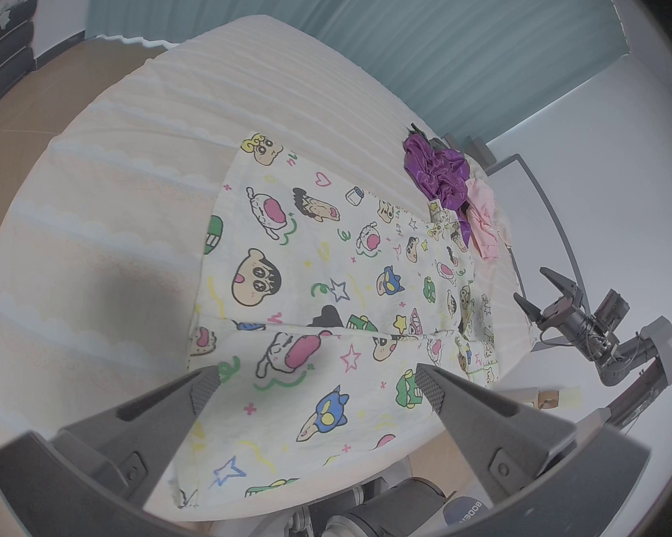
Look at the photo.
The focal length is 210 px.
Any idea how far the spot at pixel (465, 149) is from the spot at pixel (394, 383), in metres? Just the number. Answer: 2.195
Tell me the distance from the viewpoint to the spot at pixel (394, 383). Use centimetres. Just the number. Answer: 20.2
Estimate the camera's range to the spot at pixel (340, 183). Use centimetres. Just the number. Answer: 27.5
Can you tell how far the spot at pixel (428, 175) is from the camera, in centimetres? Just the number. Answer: 50.6
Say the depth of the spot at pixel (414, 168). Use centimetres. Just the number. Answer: 47.4
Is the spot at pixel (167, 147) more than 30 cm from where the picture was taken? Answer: no
